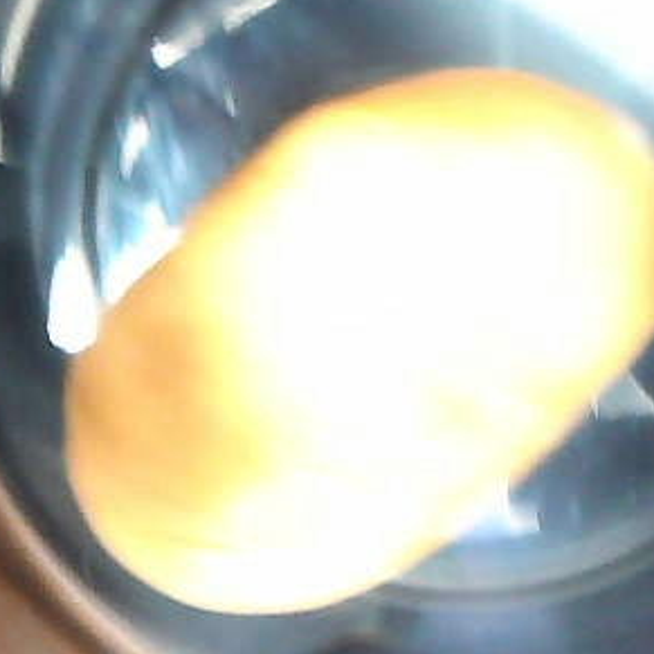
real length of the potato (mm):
81
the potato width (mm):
52
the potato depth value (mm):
121
